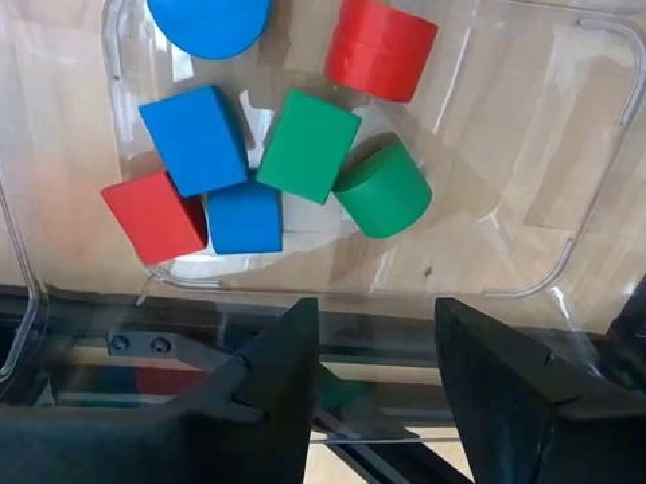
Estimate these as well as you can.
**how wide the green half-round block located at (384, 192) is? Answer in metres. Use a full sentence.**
Side to side, the width of the green half-round block located at (384, 192) is about 0.036 m.

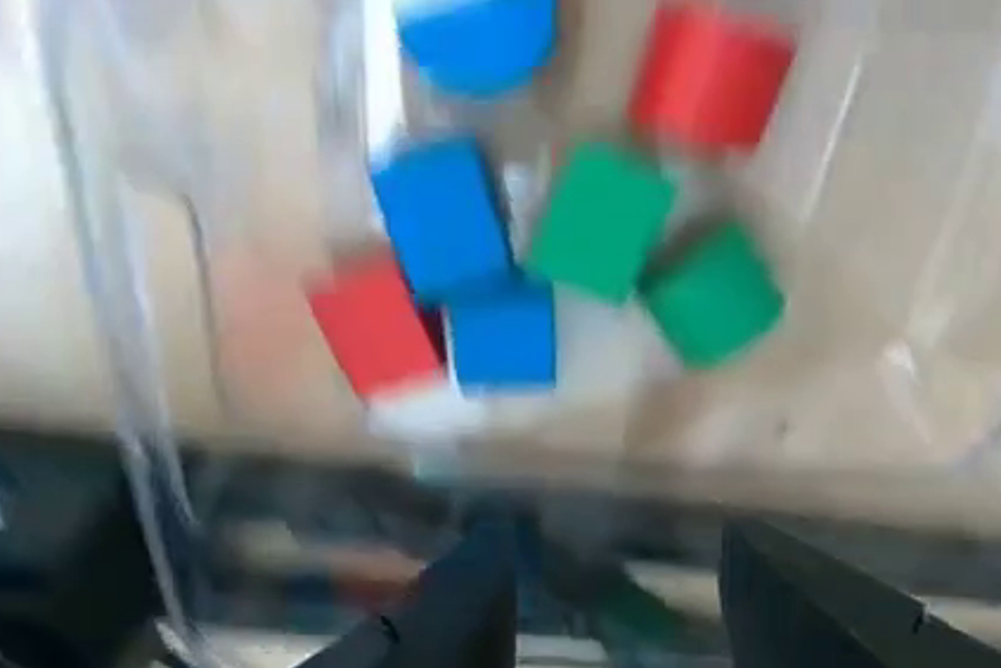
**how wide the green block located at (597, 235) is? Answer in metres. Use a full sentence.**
Side to side, the width of the green block located at (597, 235) is about 0.030 m.

